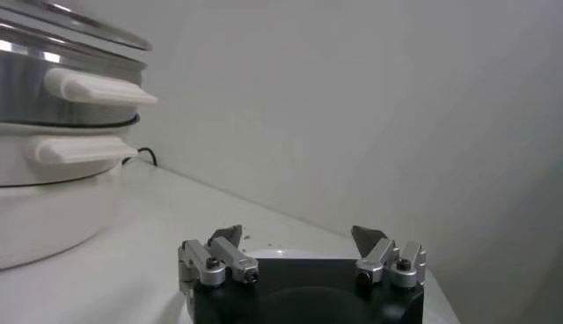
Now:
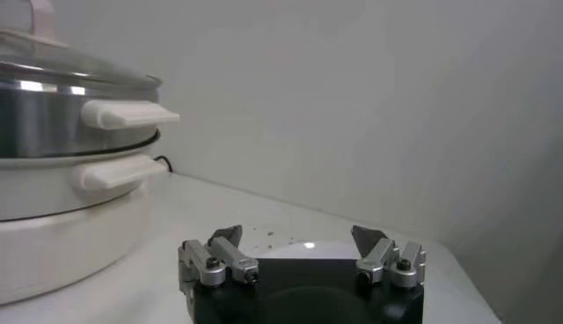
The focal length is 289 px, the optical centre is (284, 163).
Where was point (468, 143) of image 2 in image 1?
[460, 165]
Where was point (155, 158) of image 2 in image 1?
[138, 149]
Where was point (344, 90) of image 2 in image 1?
[339, 98]
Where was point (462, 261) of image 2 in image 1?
[446, 287]
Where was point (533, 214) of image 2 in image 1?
[522, 244]
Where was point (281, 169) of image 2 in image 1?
[267, 173]
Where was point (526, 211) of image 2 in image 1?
[515, 241]
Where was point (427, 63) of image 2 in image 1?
[425, 79]
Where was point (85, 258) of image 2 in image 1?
[35, 240]
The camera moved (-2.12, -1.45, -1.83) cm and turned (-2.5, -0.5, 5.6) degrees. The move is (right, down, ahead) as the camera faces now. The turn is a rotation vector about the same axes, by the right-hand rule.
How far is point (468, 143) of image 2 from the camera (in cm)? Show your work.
Same point in image 1: (460, 165)
Lens distortion: small
Corrected for the turn = (460, 165) rotated by (2.5, 0.5, -5.6) degrees = (463, 135)
Parallax in y = 135 − 143 = -8 px, too small to triangulate
Depth ≈ 51.2 cm
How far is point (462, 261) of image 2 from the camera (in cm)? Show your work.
Same point in image 1: (446, 287)
Lens distortion: small
Corrected for the turn = (446, 287) rotated by (2.5, 0.5, -5.6) degrees = (457, 257)
Parallax in x = 457 − 462 = -5 px, too small to triangulate
Depth ≈ 56.2 cm
